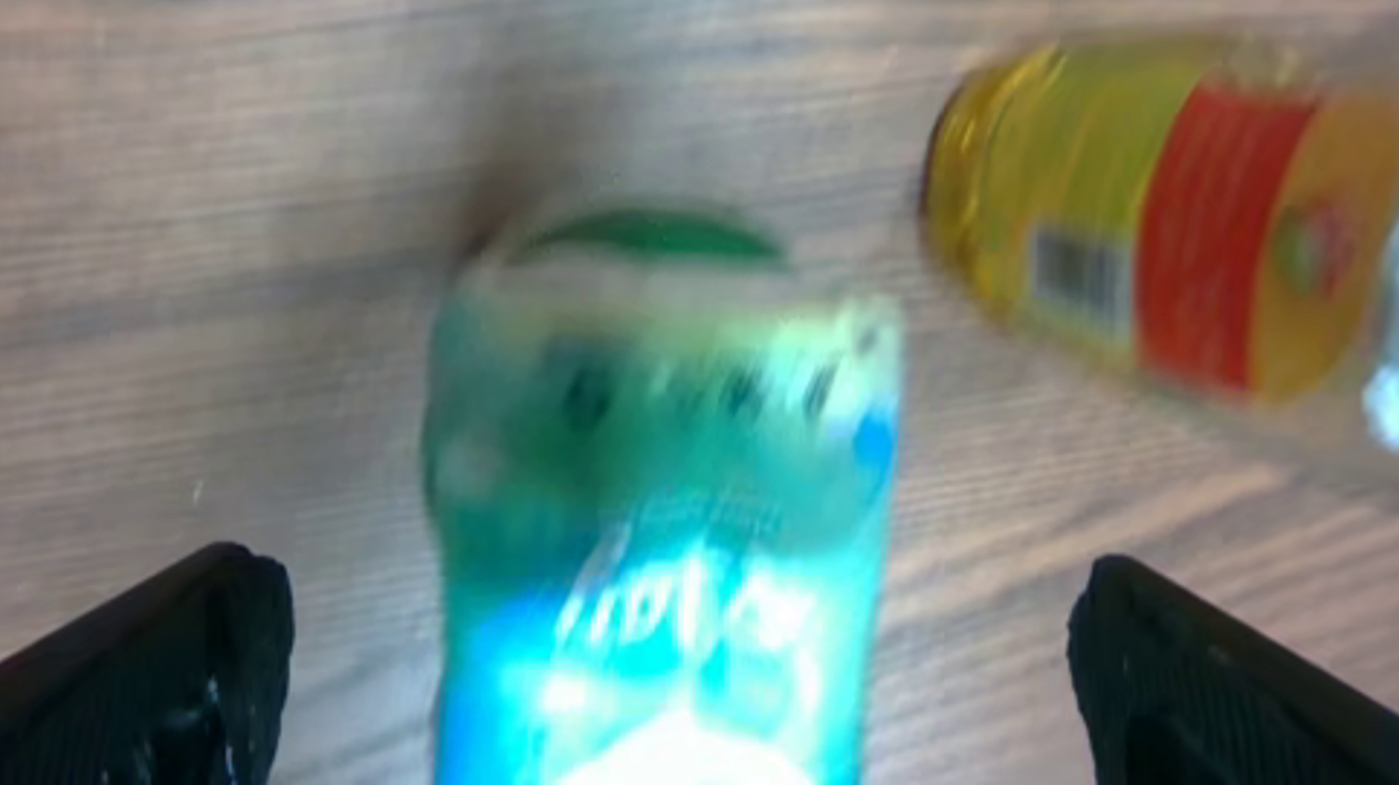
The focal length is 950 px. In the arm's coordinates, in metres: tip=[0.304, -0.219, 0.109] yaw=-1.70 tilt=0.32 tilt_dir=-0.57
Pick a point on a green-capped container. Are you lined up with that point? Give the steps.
Green-capped container: at (664, 502)
Going straight down, the gripper lands at: (659, 598)
Offset right in the picture ~ 0.001 m
Offset up in the picture ~ 0.009 m
Picture right, in the arm's axes = (cos(yaw), sin(yaw)) = (cos(-1.70), sin(-1.70)) = (-0.129, -0.992)
Picture up, in the arm's axes = (-sin(yaw), cos(yaw)) = (0.992, -0.129)
Move = offset right * picture right + offset up * picture up = 0.001 * (-0.129, -0.992) + 0.009 * (0.992, -0.129) = (0.009, -0.002) m
Goal = tip + move = (0.304, -0.219) + (0.009, -0.002) = (0.313, -0.221) m
Length of the move = sqrt(0.009**2 + (-0.002)**2) = 0.009 m
Lined up (within 0.02 m)? 0.009 < 0.02, so yes
